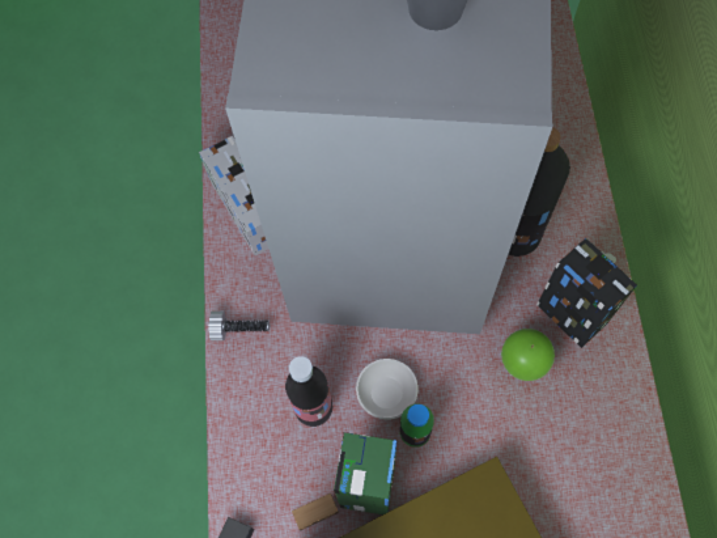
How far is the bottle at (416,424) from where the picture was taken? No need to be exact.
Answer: ~1.2 meters
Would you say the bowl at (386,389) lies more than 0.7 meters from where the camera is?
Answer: yes
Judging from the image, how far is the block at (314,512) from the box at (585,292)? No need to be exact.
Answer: ~0.5 meters
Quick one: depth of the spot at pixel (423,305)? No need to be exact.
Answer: ~1.3 meters
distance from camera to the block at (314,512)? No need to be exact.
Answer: ~1.2 meters
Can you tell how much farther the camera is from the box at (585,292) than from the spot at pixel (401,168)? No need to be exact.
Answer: ~0.3 meters
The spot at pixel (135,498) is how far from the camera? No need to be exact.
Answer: ~2.1 meters
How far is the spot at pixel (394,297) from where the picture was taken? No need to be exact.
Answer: ~1.2 meters
